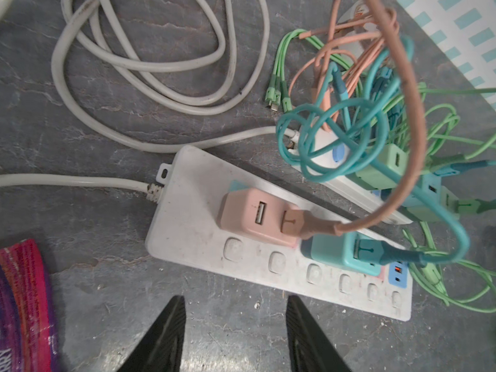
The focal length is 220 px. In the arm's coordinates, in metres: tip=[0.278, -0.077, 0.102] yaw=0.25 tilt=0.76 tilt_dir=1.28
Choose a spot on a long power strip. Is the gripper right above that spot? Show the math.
Long power strip: pixel (188, 217)
Spot straight below the gripper: (184, 270)
Offset right in the image ≈ -0.005 m
Offset up in the image ≈ 0.040 m
Image right, in the arm's axes = (cos(yaw), sin(yaw)) = (cos(0.25), sin(0.25)) = (0.969, 0.247)
Image up, in the arm's axes = (-sin(yaw), cos(yaw)) = (-0.247, 0.969)
Move = offset right * image right + offset up * image up = -0.005 * (0.969, 0.247) + 0.040 * (-0.247, 0.969) = (-0.015, 0.038) m
New position = tip + move = (0.278, -0.077) + (-0.015, 0.038) = (0.263, -0.039) m
Distance to move = sqrt((-0.015)^2 + 0.038^2) = 0.041 m
Lined up (within 0.02 m)? 0.041 >= 0.02, so no
